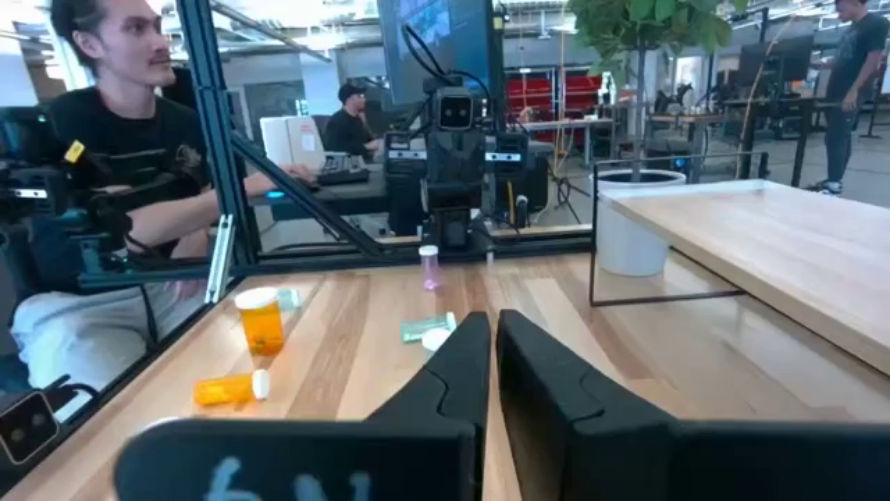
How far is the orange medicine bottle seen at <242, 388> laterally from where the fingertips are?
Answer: I'd say 207 mm left.
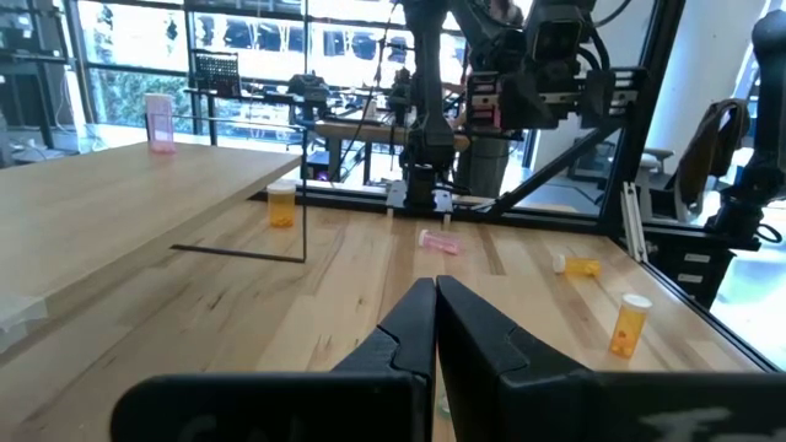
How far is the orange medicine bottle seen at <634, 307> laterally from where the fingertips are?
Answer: I'd say 219 mm right.
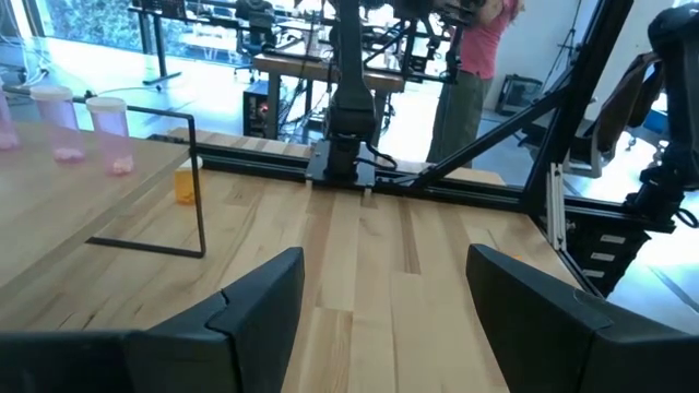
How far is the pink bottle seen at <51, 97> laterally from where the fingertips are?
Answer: I'd say 250 mm left.
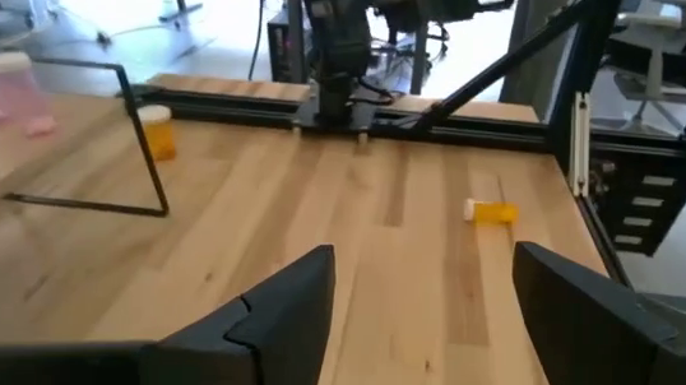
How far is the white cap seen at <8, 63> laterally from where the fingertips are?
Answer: I'd say 292 mm left.
